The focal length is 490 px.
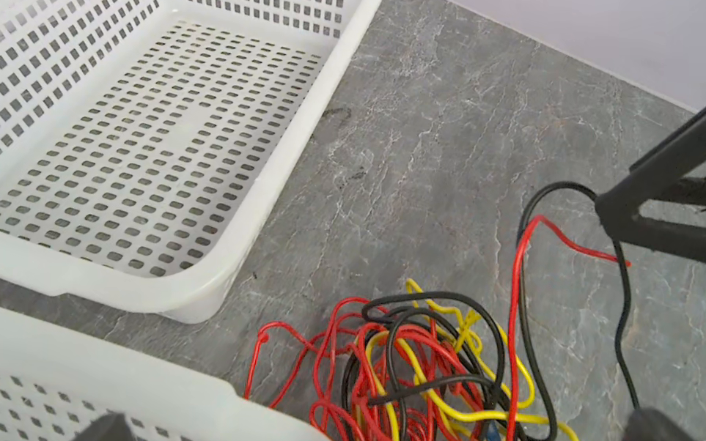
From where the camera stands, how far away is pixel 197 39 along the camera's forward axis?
466 mm

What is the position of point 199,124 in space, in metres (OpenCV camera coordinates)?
(-0.125, -0.076, 0.402)

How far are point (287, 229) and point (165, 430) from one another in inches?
7.16

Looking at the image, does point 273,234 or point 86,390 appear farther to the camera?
point 273,234

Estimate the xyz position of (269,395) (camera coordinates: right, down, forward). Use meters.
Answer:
(-0.046, 0.091, 0.294)

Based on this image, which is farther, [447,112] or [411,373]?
[447,112]

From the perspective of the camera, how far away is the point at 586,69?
473 mm

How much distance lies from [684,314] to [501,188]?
0.14 meters

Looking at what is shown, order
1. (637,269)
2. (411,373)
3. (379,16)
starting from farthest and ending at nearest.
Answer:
(379,16), (637,269), (411,373)

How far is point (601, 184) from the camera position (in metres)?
0.39

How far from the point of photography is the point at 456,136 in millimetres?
414

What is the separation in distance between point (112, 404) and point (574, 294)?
0.28m

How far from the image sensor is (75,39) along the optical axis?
0.41 meters

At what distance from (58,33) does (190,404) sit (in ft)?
1.12

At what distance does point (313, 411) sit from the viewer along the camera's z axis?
28.7cm

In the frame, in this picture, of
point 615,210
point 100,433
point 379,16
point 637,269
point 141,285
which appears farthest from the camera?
point 379,16

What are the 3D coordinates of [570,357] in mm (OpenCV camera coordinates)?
(135, 77, 311)

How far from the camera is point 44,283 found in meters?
0.21

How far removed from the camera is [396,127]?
41.7 centimetres

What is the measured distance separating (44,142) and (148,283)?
24.5 cm

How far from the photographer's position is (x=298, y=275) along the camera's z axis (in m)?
0.34

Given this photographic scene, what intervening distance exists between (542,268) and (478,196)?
0.07 metres
